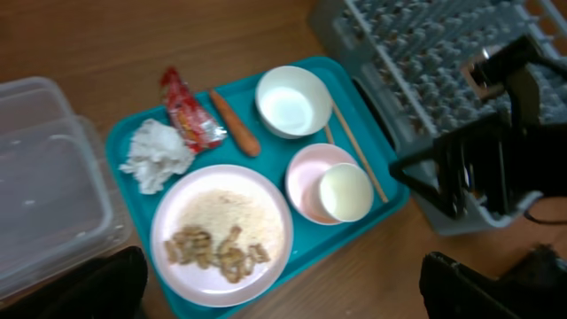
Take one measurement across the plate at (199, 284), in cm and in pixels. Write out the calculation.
Physical size ≈ 18.7 cm
Edges: (151, 236), (291, 236)
Apparent size = 291 - 151 = 140 px
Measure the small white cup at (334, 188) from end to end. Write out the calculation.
Physical size ≈ 8.1 cm
Edges: (315, 182), (372, 201)
Apparent size = √((372 - 315)² + (201 - 182)²) = 60 px
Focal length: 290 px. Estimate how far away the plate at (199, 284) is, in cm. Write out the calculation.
Depth = focal length × physical size / apparent size = 290 × 18.7 / 140 = 38.7 cm
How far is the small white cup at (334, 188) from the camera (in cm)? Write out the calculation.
Depth = focal length × physical size / apparent size = 290 × 8.1 / 60 = 39.1 cm
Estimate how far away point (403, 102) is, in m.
0.460
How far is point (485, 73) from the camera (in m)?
0.238
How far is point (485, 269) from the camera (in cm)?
50.6
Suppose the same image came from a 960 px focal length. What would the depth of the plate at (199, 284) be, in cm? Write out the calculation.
Depth = focal length × physical size / apparent size = 960 × 18.7 / 140 = 128.2 cm
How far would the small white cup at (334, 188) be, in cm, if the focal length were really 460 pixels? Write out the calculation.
Depth = focal length × physical size / apparent size = 460 × 8.1 / 60 = 62.1 cm
